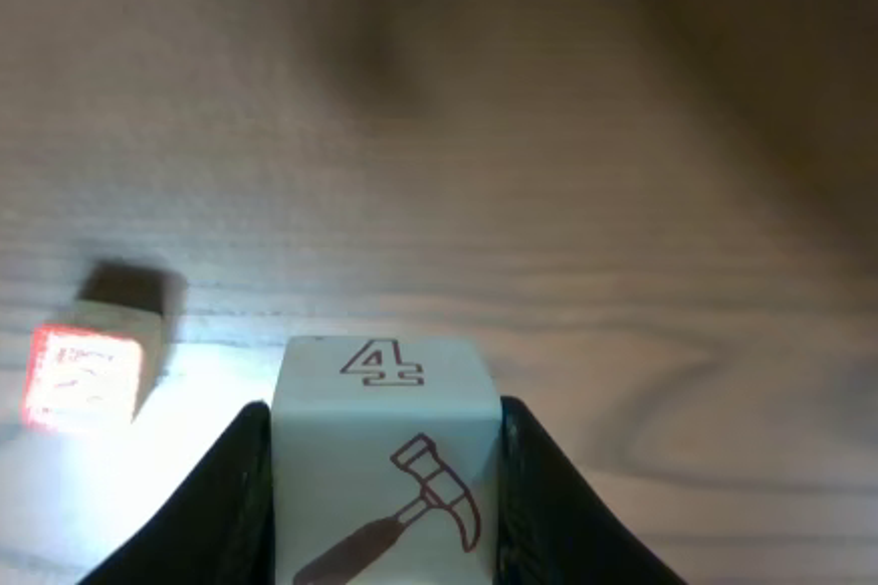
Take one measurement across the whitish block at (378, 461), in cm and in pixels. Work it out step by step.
Real span ~ 2.8 cm
Endpoints: (274, 461), (497, 461)
Span in pixels = 497 - 274 = 223 px
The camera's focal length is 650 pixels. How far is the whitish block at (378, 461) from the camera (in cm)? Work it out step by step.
Depth = focal length * real span / span in pixels = 650 * 2.8 / 223 = 8.2 cm
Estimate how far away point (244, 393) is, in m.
0.220
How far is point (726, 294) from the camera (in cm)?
23.2
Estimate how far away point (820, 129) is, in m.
0.229
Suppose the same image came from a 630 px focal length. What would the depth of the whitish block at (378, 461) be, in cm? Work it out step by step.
Depth = focal length * real span / span in pixels = 630 * 2.8 / 223 = 7.9 cm
